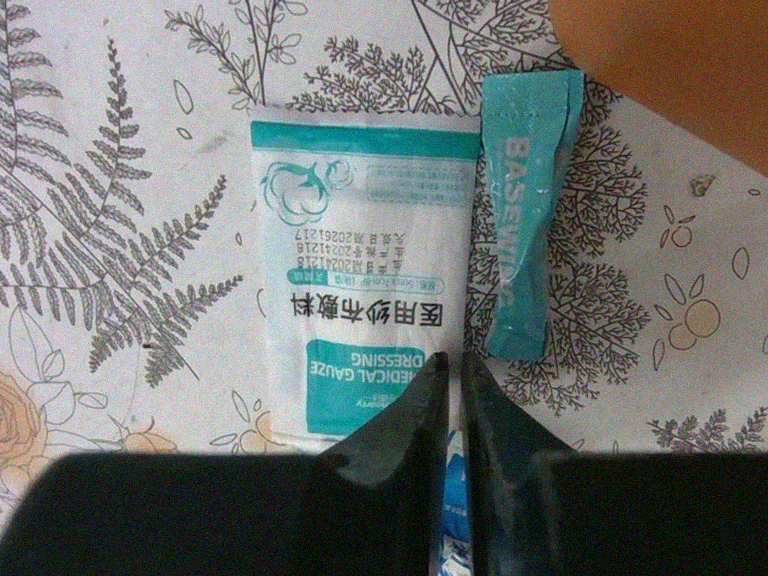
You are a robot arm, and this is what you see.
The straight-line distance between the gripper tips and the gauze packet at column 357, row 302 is 3.2 cm.
